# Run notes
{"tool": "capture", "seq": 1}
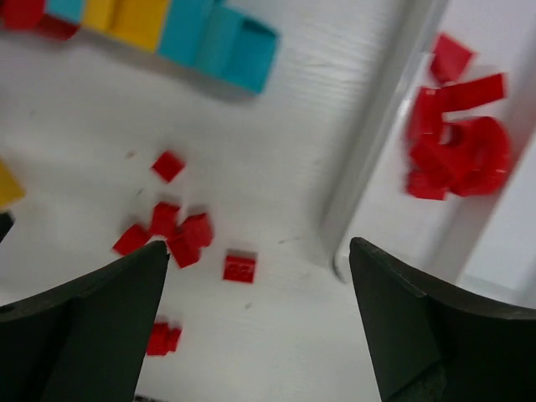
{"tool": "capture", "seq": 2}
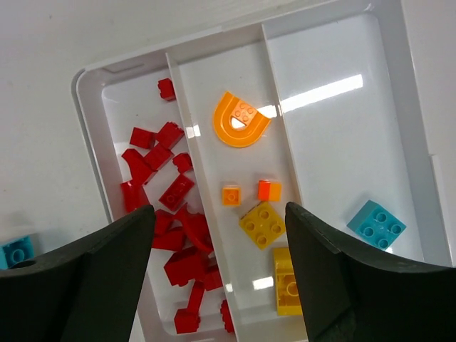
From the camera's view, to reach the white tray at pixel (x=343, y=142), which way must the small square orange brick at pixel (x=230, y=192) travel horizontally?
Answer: right
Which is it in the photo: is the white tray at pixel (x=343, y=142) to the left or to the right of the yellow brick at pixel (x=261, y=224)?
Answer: right
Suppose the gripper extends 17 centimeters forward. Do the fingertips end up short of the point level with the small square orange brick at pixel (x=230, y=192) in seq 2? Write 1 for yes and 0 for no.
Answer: 0
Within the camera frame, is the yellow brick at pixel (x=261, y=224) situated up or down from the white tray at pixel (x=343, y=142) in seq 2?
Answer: down
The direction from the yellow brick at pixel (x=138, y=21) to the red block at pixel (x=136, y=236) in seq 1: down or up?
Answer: down
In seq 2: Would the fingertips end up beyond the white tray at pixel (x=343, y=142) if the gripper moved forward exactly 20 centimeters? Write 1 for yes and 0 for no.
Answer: 1
